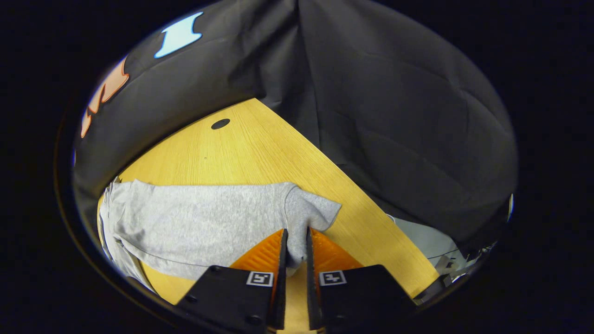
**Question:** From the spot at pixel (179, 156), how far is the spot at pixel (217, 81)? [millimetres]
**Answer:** 310 mm.

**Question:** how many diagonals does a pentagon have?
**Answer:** a pentagon has five diagonals.

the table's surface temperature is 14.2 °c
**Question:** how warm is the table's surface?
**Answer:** 14.2 °c

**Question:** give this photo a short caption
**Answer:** gripper at a grey garment

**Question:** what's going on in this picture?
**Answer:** a gripper with orange and black fingers is reaching toward a grey piece of fabric on a light wooden table, with a big dark cloth behind it.

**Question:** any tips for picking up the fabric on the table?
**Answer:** pinch it gently by an edge and lift slowly so it doesn't bunch up or drag.

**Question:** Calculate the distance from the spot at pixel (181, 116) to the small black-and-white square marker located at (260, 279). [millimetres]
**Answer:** 555 mm.

